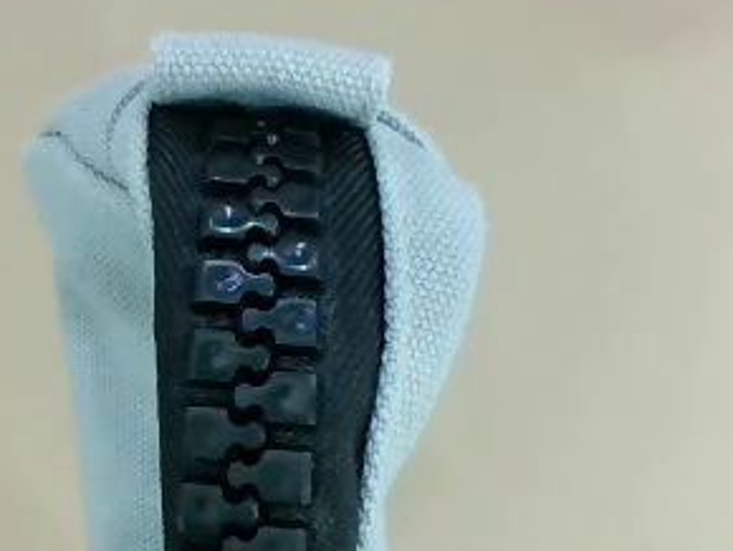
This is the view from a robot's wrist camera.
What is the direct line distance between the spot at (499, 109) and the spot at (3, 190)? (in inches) 9 inches
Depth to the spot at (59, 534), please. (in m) 0.39 metres
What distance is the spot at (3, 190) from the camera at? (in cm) 36 centimetres
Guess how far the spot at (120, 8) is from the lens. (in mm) 357 millimetres
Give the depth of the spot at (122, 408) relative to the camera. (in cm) 13 centimetres
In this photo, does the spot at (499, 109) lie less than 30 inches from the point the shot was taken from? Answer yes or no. yes
